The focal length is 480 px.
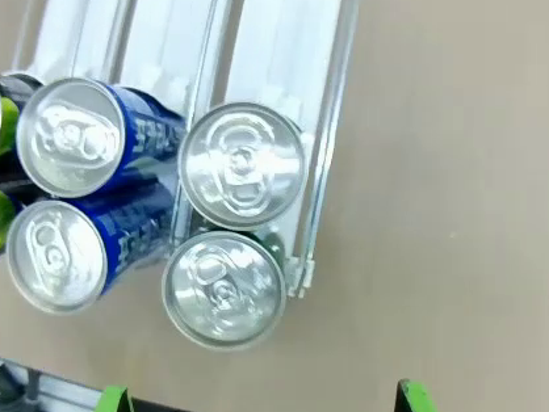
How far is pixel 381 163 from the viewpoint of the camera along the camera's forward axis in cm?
32.7

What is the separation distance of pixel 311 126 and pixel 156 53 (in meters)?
0.120

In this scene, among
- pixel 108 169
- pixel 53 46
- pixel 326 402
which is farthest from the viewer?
pixel 326 402

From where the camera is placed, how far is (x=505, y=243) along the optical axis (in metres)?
0.331

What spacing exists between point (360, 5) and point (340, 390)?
0.939 ft

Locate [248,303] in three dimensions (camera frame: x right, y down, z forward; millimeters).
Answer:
(-11, 40, 194)

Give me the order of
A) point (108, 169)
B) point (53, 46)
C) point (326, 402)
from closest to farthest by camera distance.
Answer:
point (108, 169), point (53, 46), point (326, 402)

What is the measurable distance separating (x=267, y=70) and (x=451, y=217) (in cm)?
16.6

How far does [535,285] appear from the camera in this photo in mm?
334

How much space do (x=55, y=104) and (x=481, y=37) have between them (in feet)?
0.940

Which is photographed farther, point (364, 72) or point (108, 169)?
point (364, 72)

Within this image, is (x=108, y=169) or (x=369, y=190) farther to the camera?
(x=369, y=190)

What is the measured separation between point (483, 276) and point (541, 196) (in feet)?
0.253

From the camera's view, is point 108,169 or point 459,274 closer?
point 108,169

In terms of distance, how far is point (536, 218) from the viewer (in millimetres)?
328

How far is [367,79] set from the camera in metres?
0.321

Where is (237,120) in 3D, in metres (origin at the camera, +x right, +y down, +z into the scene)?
(-0.015, -0.034, 0.189)

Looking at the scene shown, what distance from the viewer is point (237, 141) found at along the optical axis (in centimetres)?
18.8

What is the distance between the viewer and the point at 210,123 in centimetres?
18.9

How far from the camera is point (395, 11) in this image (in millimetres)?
314

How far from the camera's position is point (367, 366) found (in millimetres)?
345

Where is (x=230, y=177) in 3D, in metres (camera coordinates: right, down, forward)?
(-0.017, -0.011, 0.189)

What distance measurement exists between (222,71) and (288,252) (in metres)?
0.132
